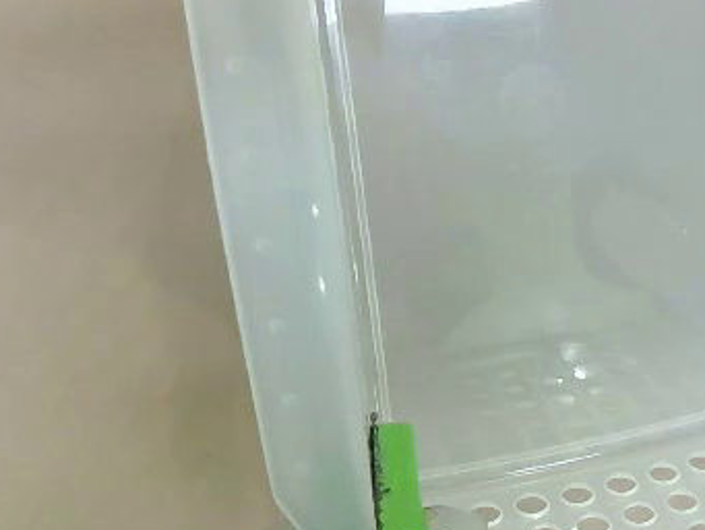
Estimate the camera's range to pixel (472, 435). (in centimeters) ~21 cm.
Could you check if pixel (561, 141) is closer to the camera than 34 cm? Yes.
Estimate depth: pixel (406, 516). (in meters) ~0.11 m.
